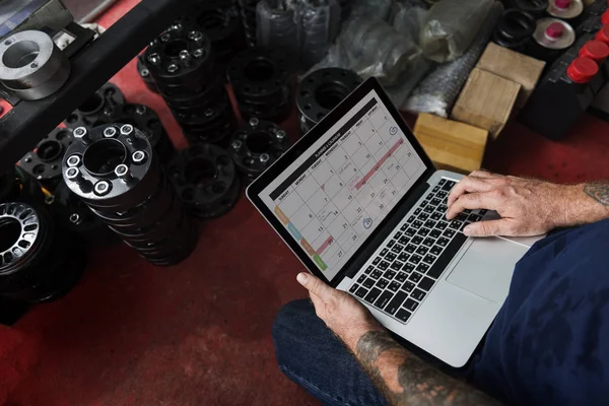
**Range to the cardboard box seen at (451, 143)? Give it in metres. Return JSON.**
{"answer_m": 1.405}

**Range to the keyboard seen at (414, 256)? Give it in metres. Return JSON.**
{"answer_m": 1.002}

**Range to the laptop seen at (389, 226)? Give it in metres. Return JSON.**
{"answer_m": 1.042}

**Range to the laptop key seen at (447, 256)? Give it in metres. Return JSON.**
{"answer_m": 0.985}

